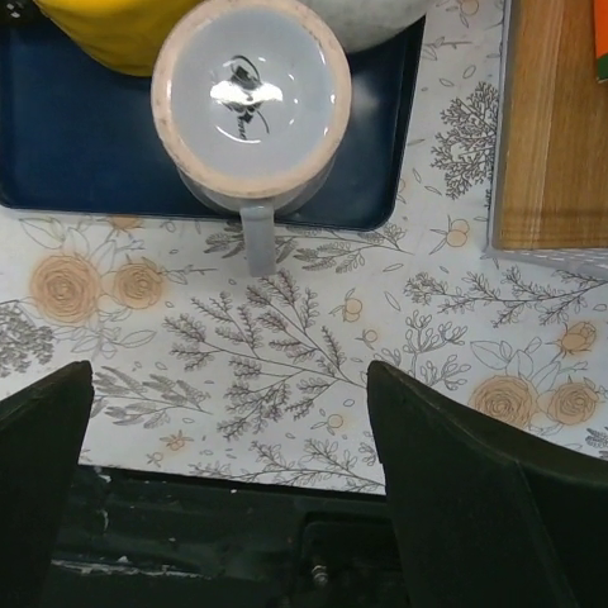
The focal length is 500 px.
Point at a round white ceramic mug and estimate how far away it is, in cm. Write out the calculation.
Pixel: (251, 81)
Opposite edges: (154, 72), (330, 168)
Apparent size = sqrt((330 - 154)**2 + (168 - 72)**2) = 200 px
Physical size ~ 6.7 cm
Distance from the camera = focal length * physical size / apparent size = 500 * 6.7 / 200 = 16.8 cm
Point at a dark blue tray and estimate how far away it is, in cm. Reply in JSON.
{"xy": [71, 138], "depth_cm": 26.0}
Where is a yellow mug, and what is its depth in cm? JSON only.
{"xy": [122, 32], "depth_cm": 19.3}
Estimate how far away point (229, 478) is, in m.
0.30
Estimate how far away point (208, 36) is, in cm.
16.1
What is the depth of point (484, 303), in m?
0.28
